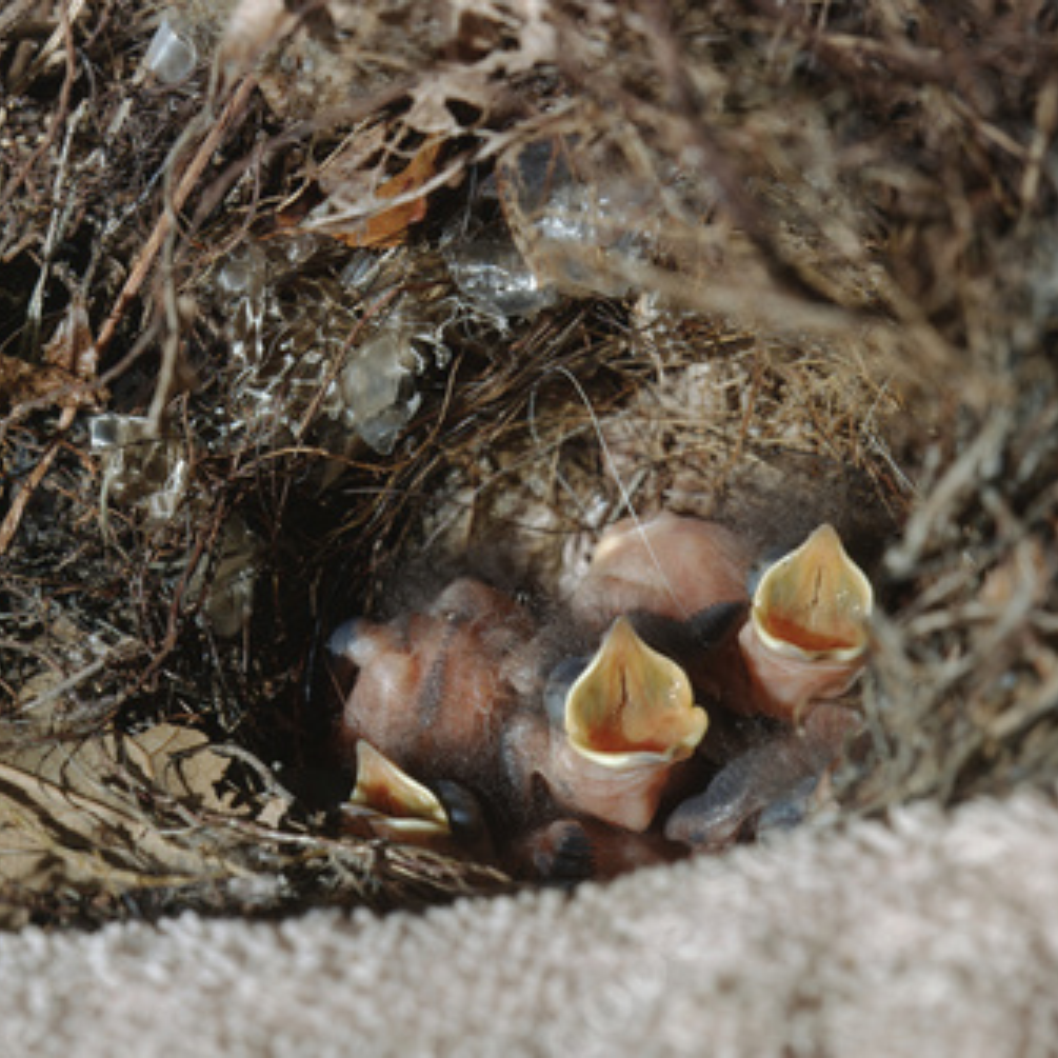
How broad is the baby bird chick near (440, 680)? Tell me briefly. -> The baby bird chick near (440, 680) is approximately 18 mm in width.
How far does the baby bird chick near (440, 680) lie from the point of view of this shot? Tell me briefly. -> From the viewpoint of this photo, the baby bird chick near (440, 680) is 156 mm away.
